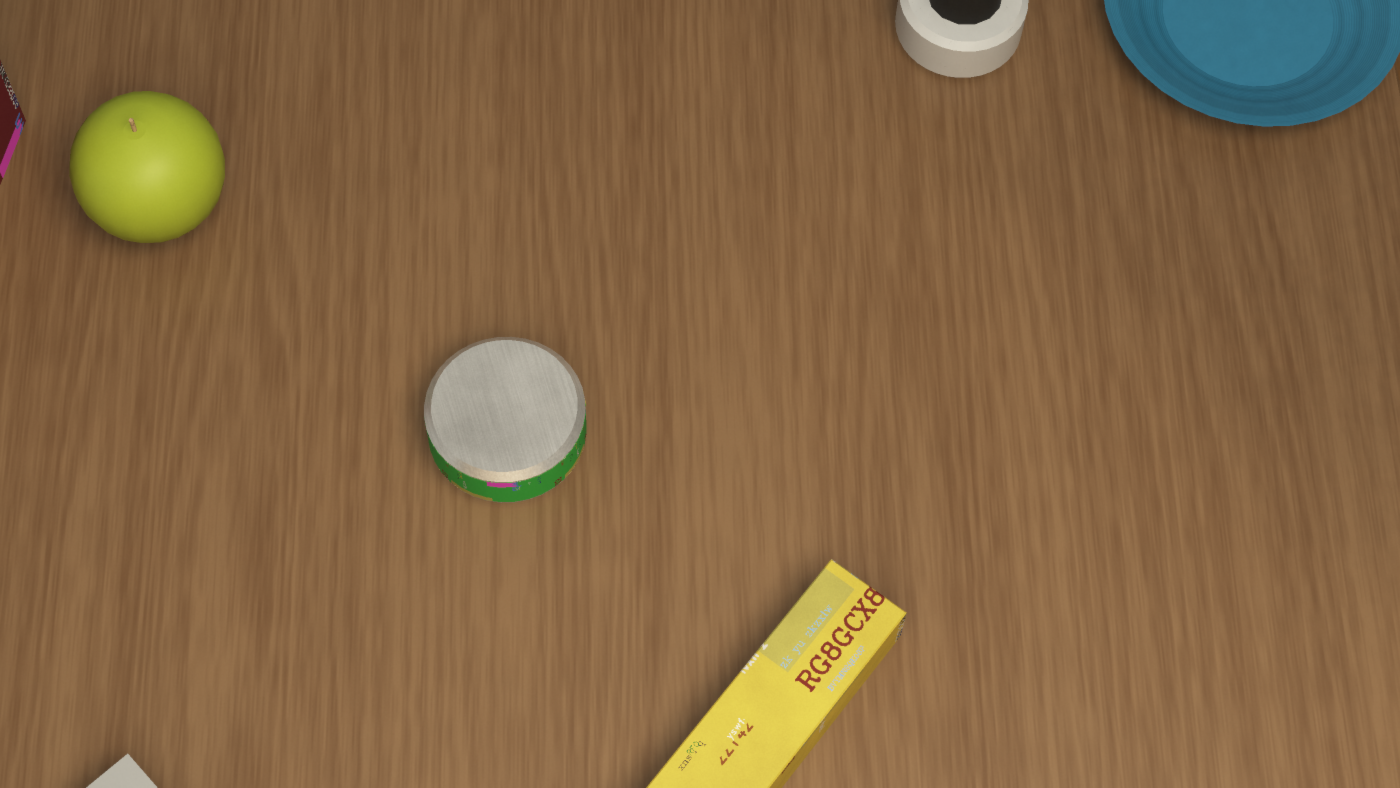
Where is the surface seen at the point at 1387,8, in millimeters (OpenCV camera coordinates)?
(401, -225, 1435)

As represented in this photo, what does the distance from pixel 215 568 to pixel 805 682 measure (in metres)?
0.32

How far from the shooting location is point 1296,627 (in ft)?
4.21

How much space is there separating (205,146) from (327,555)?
23.3 centimetres

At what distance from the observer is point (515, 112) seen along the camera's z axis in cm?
141.2

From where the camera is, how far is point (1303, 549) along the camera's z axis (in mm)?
1304

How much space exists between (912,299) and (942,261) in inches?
1.18

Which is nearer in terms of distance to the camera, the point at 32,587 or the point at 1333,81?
the point at 32,587

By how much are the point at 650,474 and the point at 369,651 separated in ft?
0.58

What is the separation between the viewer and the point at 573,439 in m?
1.29

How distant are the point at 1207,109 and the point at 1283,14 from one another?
0.318 feet

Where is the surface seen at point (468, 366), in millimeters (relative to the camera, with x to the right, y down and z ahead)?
(-122, -15, 1302)

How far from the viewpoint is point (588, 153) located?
4.597 ft

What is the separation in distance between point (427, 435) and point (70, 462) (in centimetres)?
19.3

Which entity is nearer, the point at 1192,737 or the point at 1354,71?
the point at 1192,737

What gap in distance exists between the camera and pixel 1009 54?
1.43 m

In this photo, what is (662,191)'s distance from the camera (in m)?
1.39

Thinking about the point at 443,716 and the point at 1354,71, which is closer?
the point at 443,716

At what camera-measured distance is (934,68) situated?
1422mm

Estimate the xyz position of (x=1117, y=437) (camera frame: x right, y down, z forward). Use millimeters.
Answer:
(226, 24, 1330)

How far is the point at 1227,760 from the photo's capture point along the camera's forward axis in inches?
49.32
